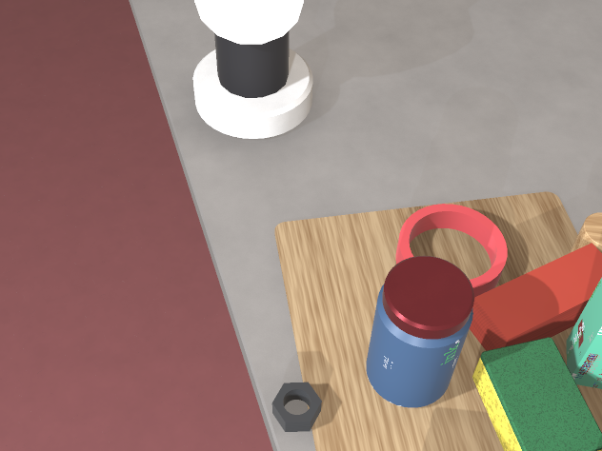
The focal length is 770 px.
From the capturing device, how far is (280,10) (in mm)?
667

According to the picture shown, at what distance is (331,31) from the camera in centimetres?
89.1

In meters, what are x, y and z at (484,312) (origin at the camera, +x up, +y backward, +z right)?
(-0.069, -0.603, 0.144)

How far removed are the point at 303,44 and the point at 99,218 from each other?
1.18m

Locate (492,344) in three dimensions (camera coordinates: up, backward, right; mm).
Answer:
(-95, -609, 153)

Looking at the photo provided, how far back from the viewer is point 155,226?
75.26 inches

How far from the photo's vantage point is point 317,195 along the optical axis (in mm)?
729

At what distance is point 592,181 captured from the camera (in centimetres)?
75.0

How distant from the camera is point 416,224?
0.68 m

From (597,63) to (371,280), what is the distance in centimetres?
41.2

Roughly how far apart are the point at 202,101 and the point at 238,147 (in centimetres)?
5.7

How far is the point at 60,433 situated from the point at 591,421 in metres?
1.26

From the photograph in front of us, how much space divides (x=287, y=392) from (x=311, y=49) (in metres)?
0.44

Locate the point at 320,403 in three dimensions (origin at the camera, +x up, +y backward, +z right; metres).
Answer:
(-0.133, -0.573, 0.015)

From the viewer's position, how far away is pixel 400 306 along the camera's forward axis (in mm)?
511

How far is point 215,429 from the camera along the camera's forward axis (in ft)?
5.17

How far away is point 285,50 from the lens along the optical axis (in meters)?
0.74
